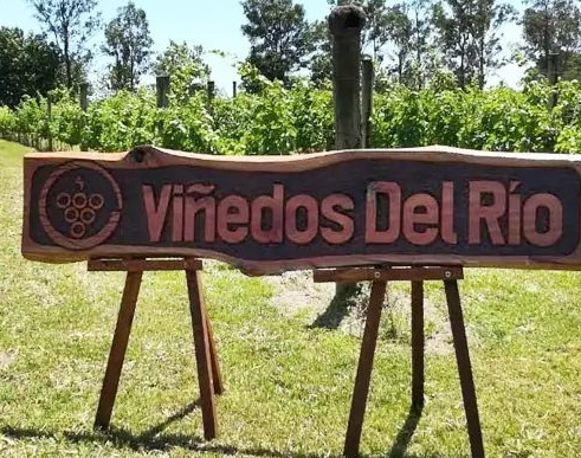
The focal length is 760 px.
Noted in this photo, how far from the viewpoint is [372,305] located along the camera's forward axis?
3811 millimetres

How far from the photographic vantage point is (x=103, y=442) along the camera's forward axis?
12.7 ft

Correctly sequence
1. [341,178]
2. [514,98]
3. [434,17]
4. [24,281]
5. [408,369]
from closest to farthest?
[341,178] < [408,369] < [24,281] < [514,98] < [434,17]

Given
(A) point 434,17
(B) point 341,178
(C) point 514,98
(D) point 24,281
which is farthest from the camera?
(A) point 434,17

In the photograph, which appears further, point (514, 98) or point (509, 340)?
point (514, 98)

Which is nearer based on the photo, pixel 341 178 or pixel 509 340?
pixel 341 178

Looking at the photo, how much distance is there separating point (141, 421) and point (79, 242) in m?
1.07

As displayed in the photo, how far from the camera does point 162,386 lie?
4804mm

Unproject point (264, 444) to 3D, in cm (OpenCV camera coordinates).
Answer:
(-13, 111, 392)

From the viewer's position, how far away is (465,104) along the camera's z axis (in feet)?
40.7

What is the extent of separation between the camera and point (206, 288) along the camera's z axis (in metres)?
7.12

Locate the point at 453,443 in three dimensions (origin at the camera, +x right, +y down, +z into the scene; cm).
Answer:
(86, 112, 396)

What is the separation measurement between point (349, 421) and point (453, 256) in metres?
0.97

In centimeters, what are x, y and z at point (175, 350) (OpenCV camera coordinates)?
(-82, 87, 542)

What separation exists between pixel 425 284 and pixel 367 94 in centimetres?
212

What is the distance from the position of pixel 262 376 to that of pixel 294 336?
84cm

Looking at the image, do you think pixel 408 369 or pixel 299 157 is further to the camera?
pixel 408 369

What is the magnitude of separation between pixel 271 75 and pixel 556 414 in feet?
167

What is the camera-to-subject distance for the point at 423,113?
1264cm

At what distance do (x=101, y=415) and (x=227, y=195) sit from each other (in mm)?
1362

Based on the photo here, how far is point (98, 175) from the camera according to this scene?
12.9 ft

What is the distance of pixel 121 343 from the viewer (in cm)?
405

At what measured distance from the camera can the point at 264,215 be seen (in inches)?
152
